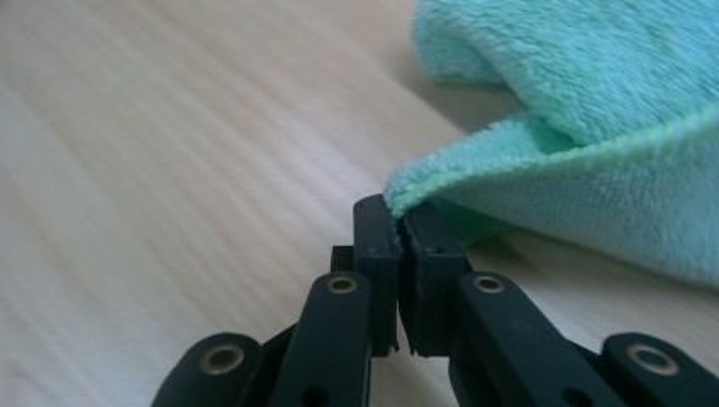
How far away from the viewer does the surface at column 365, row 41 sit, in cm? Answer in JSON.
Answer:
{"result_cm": 17.2}
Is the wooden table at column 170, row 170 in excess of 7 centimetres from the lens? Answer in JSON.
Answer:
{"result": true}
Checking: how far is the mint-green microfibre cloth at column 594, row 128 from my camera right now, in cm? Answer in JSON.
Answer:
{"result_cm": 9.4}
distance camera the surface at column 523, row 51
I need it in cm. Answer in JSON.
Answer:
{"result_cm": 10.7}
